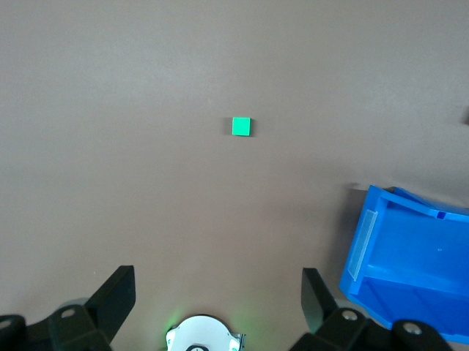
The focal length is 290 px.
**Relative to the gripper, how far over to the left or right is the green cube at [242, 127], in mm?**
I'd say 20 mm to the right.

